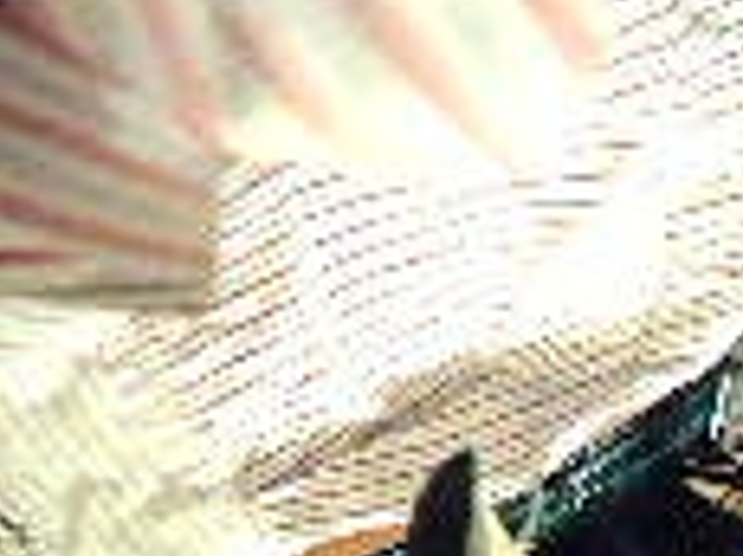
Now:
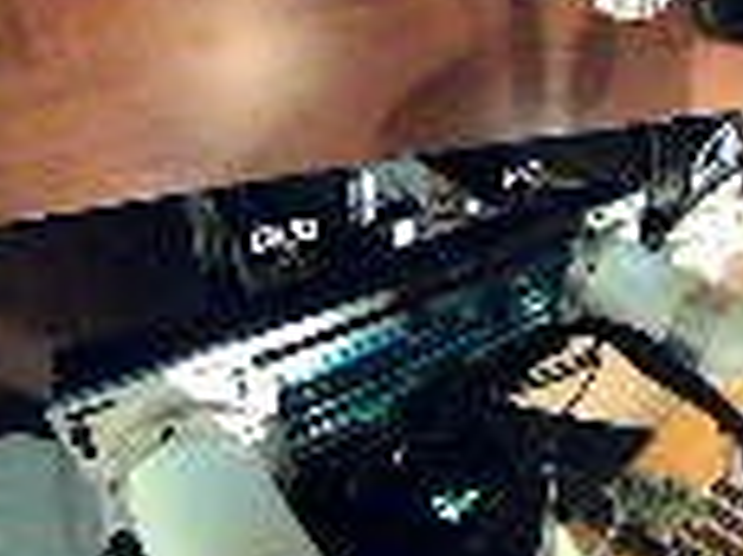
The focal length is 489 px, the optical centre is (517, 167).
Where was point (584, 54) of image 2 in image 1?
hidden
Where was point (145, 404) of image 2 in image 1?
out of view
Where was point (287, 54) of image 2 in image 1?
hidden
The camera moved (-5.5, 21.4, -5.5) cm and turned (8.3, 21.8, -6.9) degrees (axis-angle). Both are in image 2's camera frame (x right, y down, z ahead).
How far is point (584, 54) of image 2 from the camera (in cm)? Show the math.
Same point in image 1: hidden, so can't triangulate
Estimated depth ≈ 32.7 cm
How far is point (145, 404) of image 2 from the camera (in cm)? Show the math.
Same point in image 1: out of view, so can't triangulate
Estimated depth ≈ 22.1 cm
